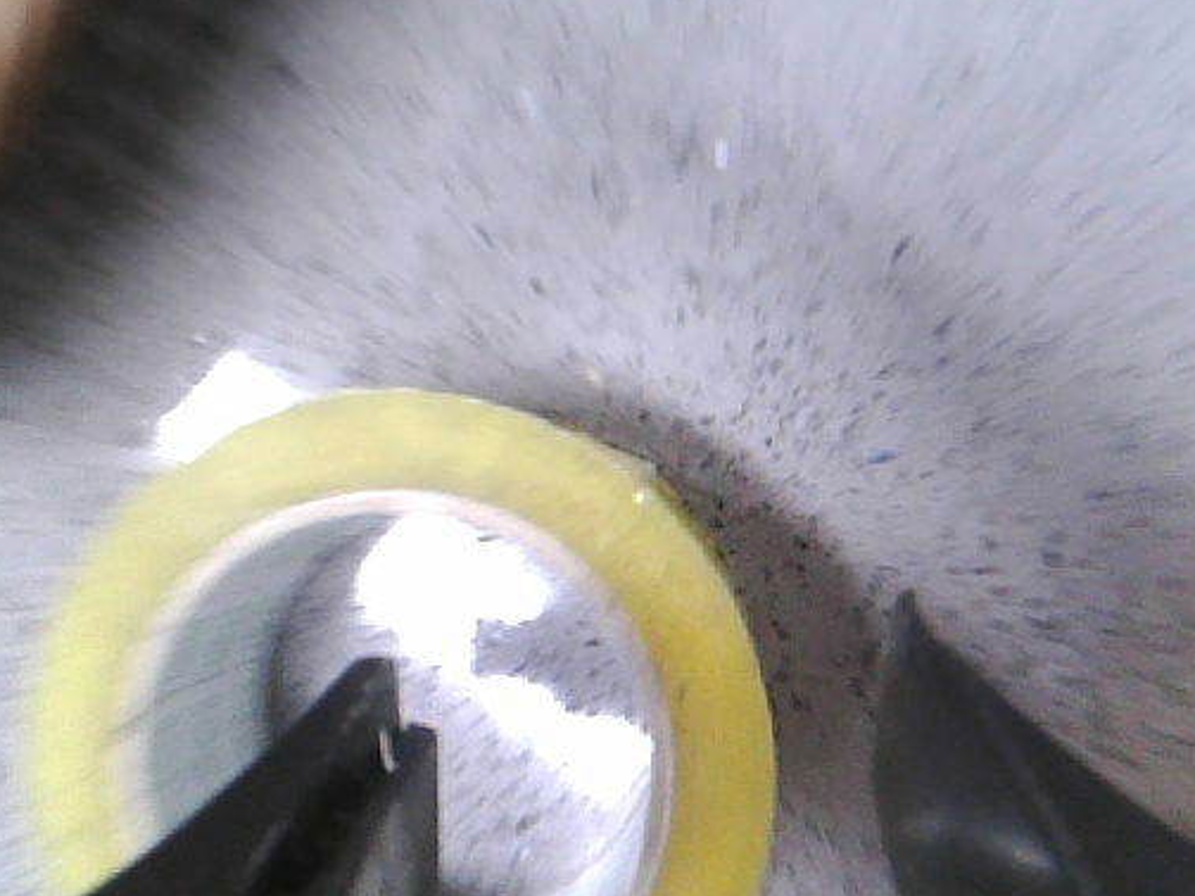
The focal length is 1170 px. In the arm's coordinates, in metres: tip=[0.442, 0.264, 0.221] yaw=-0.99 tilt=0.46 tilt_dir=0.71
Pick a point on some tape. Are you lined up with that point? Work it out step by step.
Tape: at (704, 659)
Going straight down, the gripper lands at: (675, 672)
Gap right in the image: about 0.003 m
Gap up in the image: about 0.001 m
Image right, in the arm's axes = (cos(yaw), sin(yaw)) = (cos(-0.99), sin(-0.99)) = (0.549, -0.836)
Image up, in the arm's axes = (-sin(yaw), cos(yaw)) = (0.836, 0.549)
Move = gap right * image right + gap up * image up = 0.003 * (0.549, -0.836) + 0.001 * (0.836, 0.549) = (0.002, -0.002) m
Goal = tip + move = (0.442, 0.264) + (0.002, -0.002) = (0.444, 0.262) m
Length of the move = sqrt(0.002^2 + (-0.002)^2) = 0.003 m
Lined up (within 0.02 m)? 0.003 < 0.02, so yes
